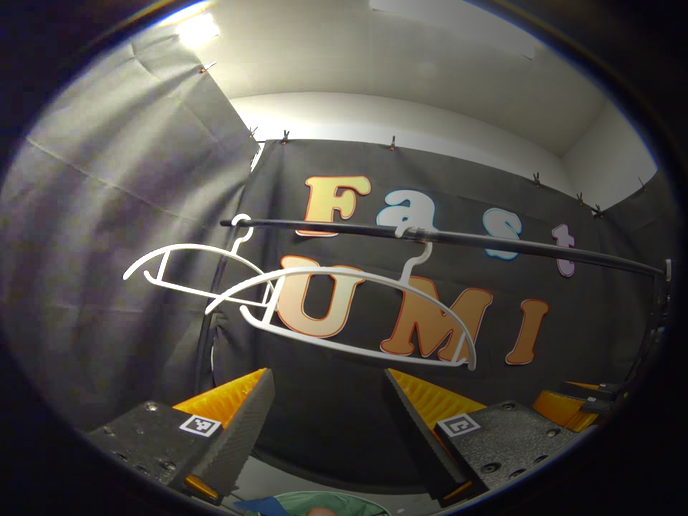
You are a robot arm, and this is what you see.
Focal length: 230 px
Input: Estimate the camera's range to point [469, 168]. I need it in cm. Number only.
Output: 88.9
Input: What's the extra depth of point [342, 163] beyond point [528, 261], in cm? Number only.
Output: 31.7
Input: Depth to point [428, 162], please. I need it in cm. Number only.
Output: 93.2
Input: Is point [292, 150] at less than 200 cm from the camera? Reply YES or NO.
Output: YES
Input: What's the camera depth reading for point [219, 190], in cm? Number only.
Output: 88.2
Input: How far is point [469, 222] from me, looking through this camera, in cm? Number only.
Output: 80.2
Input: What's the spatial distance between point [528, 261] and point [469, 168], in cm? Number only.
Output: 55.1
